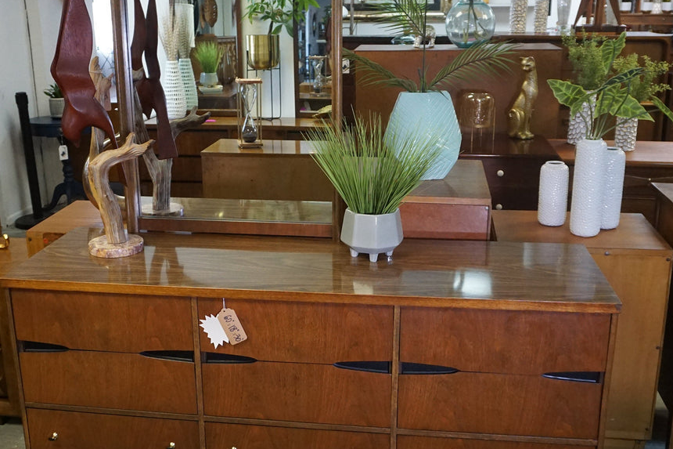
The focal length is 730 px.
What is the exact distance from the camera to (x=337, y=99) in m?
2.03

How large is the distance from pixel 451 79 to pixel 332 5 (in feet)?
4.18

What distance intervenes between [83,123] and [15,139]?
10.8ft

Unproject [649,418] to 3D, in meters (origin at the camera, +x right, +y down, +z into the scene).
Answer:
(0.98, 0.60, 2.33)

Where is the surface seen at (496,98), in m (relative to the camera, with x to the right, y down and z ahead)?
(0.71, -0.56, 3.28)

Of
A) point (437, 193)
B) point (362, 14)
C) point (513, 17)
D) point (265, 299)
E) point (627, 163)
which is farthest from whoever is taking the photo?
point (362, 14)

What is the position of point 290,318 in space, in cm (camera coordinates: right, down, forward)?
(-11, 23, 178)

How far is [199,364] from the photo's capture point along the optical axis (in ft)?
6.06

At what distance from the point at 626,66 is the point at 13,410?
7.91 ft

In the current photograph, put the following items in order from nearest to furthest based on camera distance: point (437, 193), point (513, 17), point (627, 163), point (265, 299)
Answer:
point (265, 299) < point (437, 193) < point (627, 163) < point (513, 17)

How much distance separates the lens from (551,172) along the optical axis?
2.32 m

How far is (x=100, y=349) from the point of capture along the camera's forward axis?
1868 millimetres

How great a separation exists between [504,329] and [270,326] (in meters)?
0.56

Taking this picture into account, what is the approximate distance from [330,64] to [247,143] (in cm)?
74

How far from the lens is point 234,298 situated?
70.1 inches

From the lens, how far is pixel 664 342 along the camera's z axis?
2.49 meters

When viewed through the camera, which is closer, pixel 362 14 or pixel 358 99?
pixel 358 99

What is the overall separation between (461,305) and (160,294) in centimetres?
73

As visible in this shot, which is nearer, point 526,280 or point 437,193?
point 526,280

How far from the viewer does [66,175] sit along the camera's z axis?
4.89 meters

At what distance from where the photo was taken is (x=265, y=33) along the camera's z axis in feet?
7.48

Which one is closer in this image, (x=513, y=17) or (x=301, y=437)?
(x=301, y=437)

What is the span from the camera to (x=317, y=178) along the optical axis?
7.78 ft
